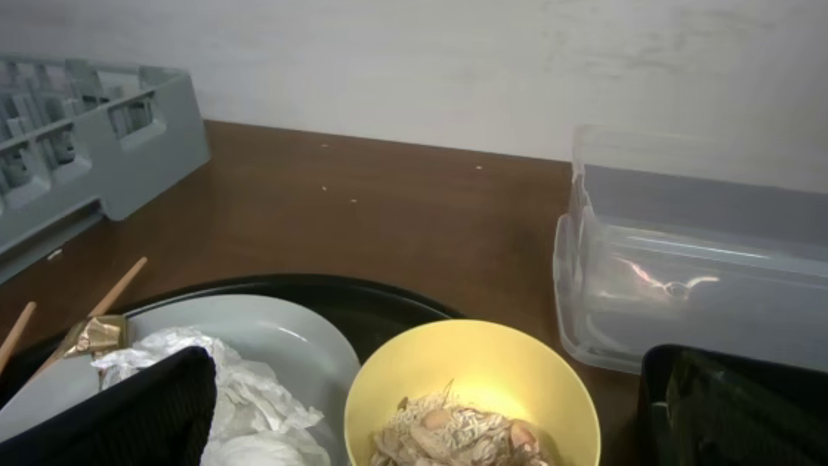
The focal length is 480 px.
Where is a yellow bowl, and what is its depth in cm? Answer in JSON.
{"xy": [513, 379], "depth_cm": 26.6}
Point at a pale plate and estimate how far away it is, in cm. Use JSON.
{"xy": [281, 335], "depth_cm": 31.7}
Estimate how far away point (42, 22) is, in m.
0.658
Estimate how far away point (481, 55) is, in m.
0.573
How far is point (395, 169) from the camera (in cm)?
56.8
